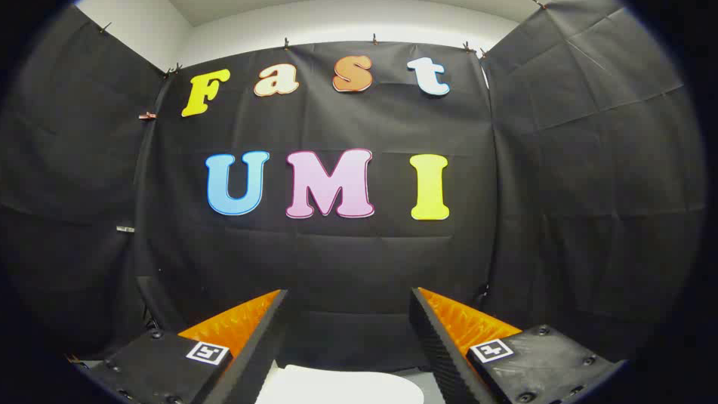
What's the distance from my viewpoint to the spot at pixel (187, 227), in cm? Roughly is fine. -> The depth is 90 cm.
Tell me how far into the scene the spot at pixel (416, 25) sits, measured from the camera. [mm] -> Roughly 1121 mm from the viewpoint.
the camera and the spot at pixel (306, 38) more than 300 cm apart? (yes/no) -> no
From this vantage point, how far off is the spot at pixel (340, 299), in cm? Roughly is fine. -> Around 87 cm.
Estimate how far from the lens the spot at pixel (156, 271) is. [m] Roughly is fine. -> About 0.86 m.
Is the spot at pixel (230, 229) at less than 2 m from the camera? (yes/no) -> yes
